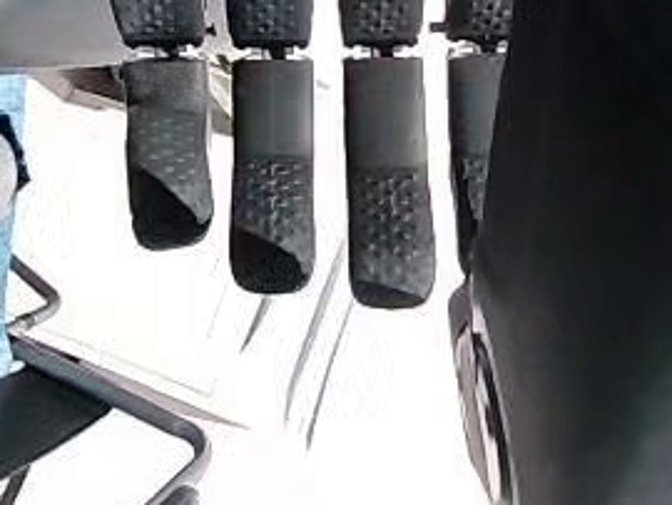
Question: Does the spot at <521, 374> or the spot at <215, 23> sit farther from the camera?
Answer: the spot at <215, 23>

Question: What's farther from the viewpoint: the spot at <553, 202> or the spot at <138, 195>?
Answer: the spot at <138, 195>

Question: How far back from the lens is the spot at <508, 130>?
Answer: 70 mm

